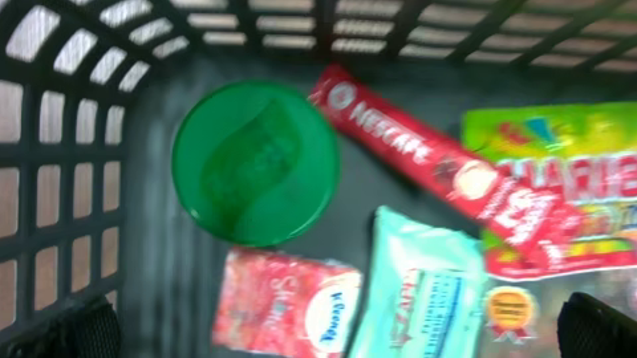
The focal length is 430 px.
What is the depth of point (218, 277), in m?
0.25
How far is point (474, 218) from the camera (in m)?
0.23
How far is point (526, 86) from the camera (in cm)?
23.9
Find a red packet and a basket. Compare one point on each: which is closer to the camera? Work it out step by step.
Red packet: at (288, 301), depth ≈ 23.7 cm
Basket: at (35, 98), depth ≈ 17.0 cm
Compare the depths: 17.0 < 23.7
Closer: basket
